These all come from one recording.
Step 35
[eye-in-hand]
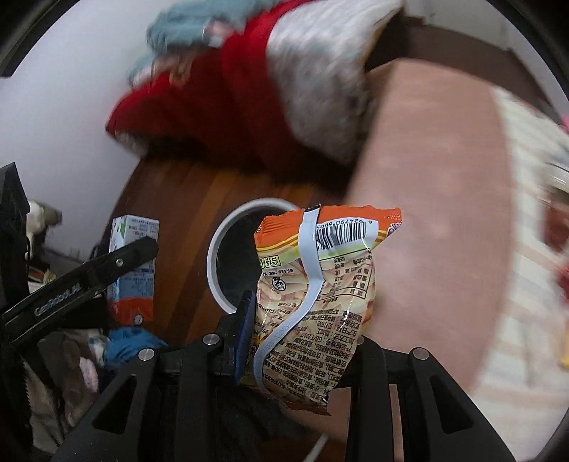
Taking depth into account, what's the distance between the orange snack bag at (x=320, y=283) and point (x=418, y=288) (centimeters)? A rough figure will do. ~12 centimetres
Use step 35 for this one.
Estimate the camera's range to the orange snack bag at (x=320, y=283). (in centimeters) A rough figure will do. Its depth is about 9 centimetres.
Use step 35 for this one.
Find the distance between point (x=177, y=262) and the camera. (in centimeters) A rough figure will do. 87 centimetres, roughly.
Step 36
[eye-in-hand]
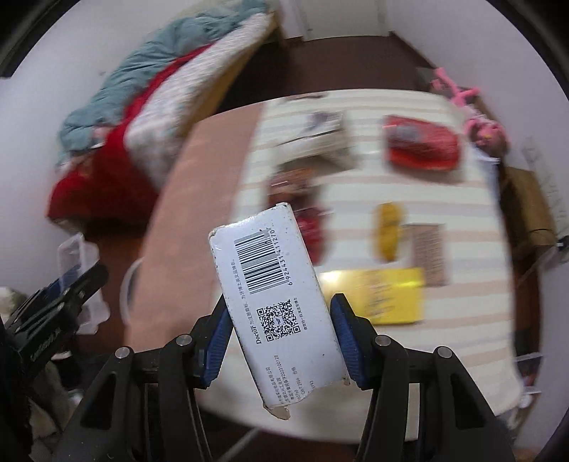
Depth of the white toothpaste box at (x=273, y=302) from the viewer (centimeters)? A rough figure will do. Depth: 10 centimetres.
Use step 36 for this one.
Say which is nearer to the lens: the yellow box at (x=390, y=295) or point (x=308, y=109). Pretty sure it's the yellow box at (x=390, y=295).
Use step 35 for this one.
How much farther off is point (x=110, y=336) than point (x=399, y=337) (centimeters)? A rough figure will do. Roughly 48 centimetres farther from the camera.
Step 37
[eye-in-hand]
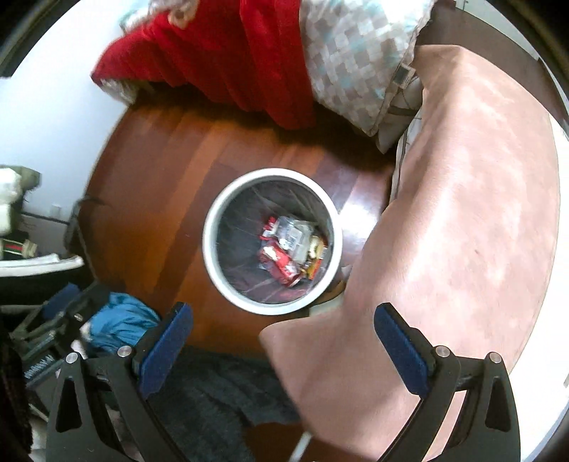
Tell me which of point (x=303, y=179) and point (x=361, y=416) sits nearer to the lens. That would be point (x=361, y=416).
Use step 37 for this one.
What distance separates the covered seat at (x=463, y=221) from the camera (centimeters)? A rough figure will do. Maybe 14 centimetres.
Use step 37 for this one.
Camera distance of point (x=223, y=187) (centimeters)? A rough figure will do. Approximately 72 centimetres.
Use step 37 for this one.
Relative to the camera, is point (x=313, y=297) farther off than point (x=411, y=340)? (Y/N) Y
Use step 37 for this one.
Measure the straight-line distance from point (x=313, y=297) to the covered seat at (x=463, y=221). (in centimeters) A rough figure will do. Looks like 24 centimetres.
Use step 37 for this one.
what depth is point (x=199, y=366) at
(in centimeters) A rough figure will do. I'd estimate 30 centimetres.
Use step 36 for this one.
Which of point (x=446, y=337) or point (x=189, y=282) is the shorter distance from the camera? Point (x=446, y=337), it seems.
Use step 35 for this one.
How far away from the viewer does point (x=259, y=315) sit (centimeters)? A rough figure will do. Somewhere near 10 centimetres.
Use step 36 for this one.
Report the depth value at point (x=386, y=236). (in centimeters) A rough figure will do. I'd estimate 22 centimetres.
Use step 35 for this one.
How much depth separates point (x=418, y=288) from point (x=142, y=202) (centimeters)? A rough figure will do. Depth difference is 101 centimetres.
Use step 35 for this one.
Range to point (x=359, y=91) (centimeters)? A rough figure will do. Looks like 34 centimetres.
